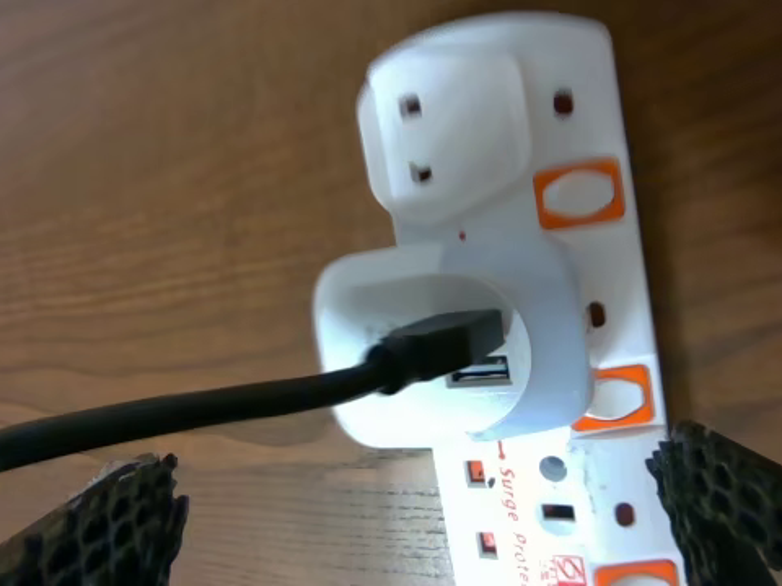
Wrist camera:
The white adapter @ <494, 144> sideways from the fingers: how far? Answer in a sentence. The left/right gap between the gripper fingers and the white adapter @ <494, 144> measures 1.0 in to the right.
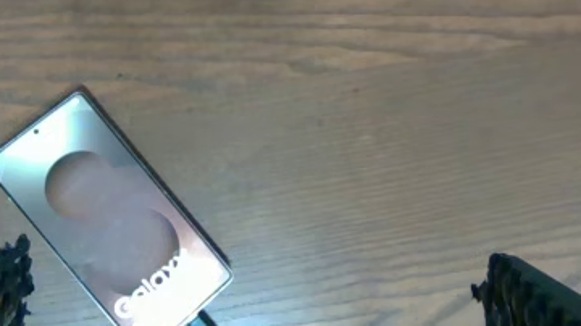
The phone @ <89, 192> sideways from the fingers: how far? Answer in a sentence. The left/right gap between the gripper fingers and the phone @ <89, 192> measures 4.6 in to the left.
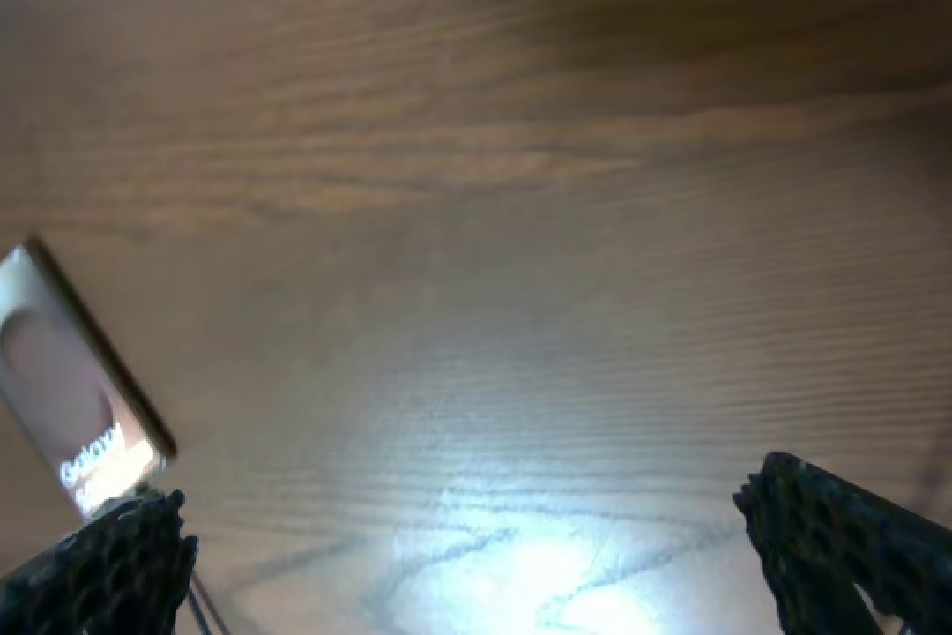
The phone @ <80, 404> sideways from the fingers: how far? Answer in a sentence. The left/right gap between the gripper fingers and the phone @ <80, 404> measures 8.7 in to the left.
